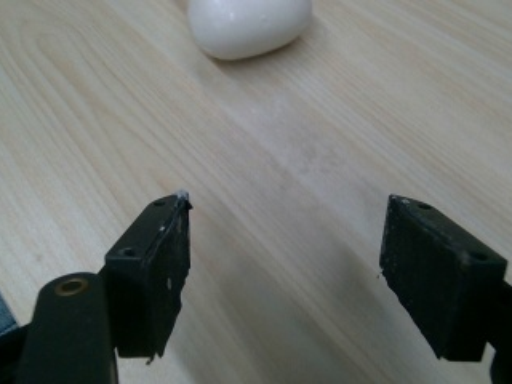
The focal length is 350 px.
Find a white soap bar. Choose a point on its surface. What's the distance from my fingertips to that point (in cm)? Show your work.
Where the fingertips would meet: pixel (279, 212), depth ≈ 11.2 cm
White soap bar: pixel (242, 28), depth ≈ 14.0 cm
Ahead = object depth − fingertip depth = 14.0 − 11.2 = 2.8 cm
Right of the fingertips ≈ -1.3 cm
Down from the fingertips ≈ -7.3 cm
Straight-line distance = √(ahead² + right² + down²) = √(2.8² + (-1.3)² + (-7.3)²) = 7.9 cm
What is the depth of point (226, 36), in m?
0.14
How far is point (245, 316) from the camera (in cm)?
12.0
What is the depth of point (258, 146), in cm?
14.2
